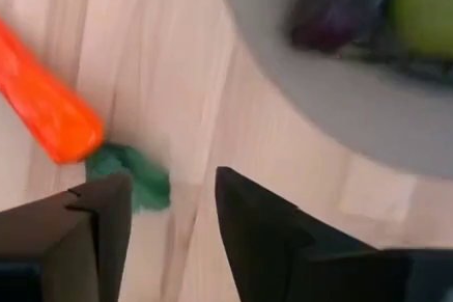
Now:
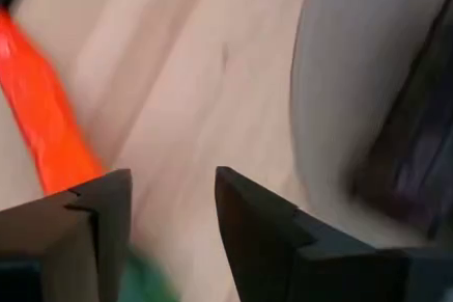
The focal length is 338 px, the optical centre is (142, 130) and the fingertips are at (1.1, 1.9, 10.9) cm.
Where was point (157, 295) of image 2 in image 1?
[144, 172]
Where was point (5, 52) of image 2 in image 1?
out of view
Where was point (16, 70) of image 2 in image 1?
out of view
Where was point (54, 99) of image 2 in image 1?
[4, 43]
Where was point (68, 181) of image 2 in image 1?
[40, 105]
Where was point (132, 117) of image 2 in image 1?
[79, 32]
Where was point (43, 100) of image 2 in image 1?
out of view
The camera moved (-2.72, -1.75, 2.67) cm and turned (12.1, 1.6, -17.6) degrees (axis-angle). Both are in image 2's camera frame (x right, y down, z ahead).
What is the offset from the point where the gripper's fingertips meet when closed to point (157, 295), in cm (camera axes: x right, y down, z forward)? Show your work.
Same point in image 1: (144, 172)
Lens distortion: small
Corrected for the turn = (144, 172) rotated by (-12.1, -1.6, 17.6) degrees = (110, 244)
Shift in y = 244 - 295 = -51 px
Pixels from centre = 244 - 130 = 114 px
Depth = (focal length * move down - pixels from centre * move ahead) / shift = (338 * (-1.75) - 114 * 2.67) / (-51) = (-591.5 - 304.38) / (-51) = -895.88 / (-51) = 17.6 cm
Right of the camera = (x - centre x) * depth / focal length = (157 - 142) * 17.6 / 338 = 0.8 cm
Down from the camera = (y - centre y) * depth / focal length = (295 - 130) * 17.6 / 338 = 8.6 cm
From the fingertips = (right, down, depth) - fingertips = (0.8, 8.6, 17.6) - (1.1, 1.9, 10.9) = (-0.3, 6.7, 6.7) cm
Between the fingers? no
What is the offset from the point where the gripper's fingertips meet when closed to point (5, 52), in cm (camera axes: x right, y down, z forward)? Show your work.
Same point in image 1: out of view, so can't triangulate
Estimated depth ≈ 18.1 cm
Right of the camera = (x - centre x) * depth / focal length = (5 - 142) * 18.1 / 338 = -7.3 cm
Down from the camera = (y - centre y) * depth / focal length = (52 - 130) * 18.1 / 338 = -4.2 cm
From the fingertips = (right, down, depth) - fingertips = (-7.3, -4.2, 18.1) - (1.1, 1.9, 10.9) = (-8.4, -6.1, 7.2) cm
Between the fingers? no
